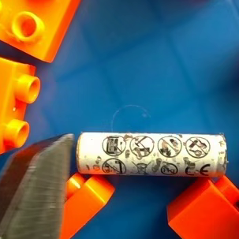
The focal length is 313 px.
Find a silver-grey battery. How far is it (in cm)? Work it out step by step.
Pixel: (151, 155)
Edges: (76, 153), (226, 155)
Span in the image = √((226 - 76)² + (155 - 153)²) = 150 px
Real span ≈ 4.7 cm
Distance from the camera = focal length × real span / span in the image = 313 × 4.7 / 150 = 9.8 cm
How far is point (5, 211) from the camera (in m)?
0.06
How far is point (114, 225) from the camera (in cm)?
11.1
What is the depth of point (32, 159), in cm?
7.4
